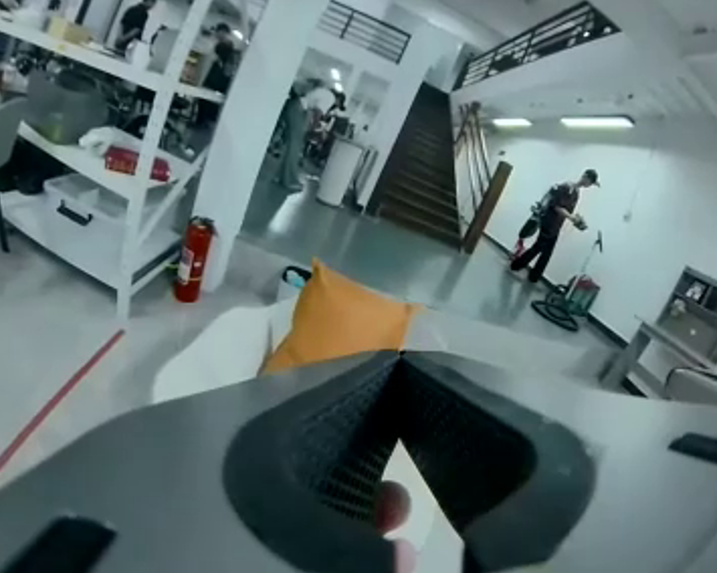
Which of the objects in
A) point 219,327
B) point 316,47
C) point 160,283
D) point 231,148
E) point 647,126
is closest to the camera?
point 219,327

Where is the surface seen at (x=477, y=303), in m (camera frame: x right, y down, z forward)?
(0.926, 0.162, 2.341)

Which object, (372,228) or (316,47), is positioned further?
(316,47)

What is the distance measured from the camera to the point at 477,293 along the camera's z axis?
8.420 feet

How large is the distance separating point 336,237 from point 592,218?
3.216 m

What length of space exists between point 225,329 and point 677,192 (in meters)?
3.875

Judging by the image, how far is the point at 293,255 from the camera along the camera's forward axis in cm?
185.7

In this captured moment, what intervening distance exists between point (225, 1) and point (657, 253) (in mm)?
3960

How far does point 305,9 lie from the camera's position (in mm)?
1070

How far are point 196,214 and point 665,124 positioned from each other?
14.848 ft

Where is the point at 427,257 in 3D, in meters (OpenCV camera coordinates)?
(0.659, -0.269, 2.908)

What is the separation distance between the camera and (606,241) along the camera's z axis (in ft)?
9.552

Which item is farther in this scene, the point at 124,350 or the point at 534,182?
the point at 534,182

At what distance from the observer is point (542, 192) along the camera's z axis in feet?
13.575

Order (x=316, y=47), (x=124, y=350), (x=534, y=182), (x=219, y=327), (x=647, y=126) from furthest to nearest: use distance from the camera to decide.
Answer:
(x=316, y=47)
(x=534, y=182)
(x=647, y=126)
(x=124, y=350)
(x=219, y=327)

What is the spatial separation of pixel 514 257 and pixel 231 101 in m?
4.373

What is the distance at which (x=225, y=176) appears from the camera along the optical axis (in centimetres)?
140.4

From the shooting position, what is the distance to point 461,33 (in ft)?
16.381

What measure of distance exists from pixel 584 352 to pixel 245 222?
287.8 cm

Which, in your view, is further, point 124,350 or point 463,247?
point 463,247

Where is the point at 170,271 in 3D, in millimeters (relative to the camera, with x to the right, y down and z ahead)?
(-1078, -43, 1672)

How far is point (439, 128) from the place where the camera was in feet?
16.840

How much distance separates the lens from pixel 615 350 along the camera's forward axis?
2380 mm
